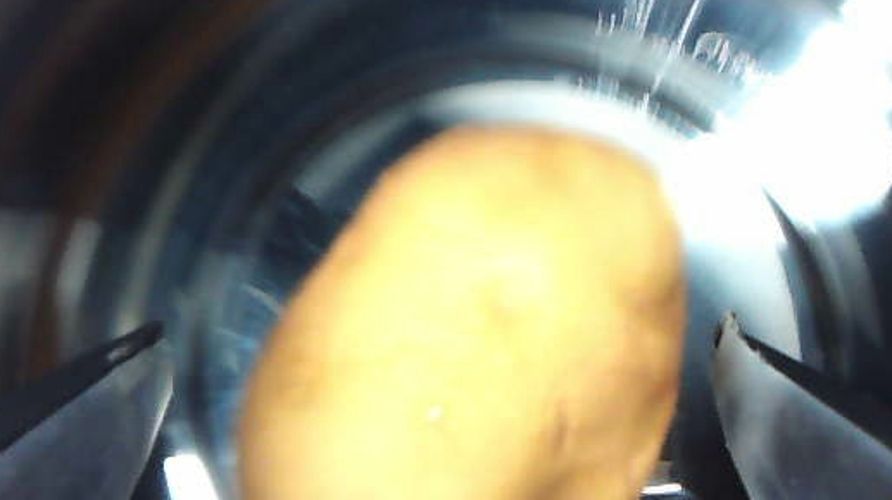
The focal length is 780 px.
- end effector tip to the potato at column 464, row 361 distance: 3.8 centimetres
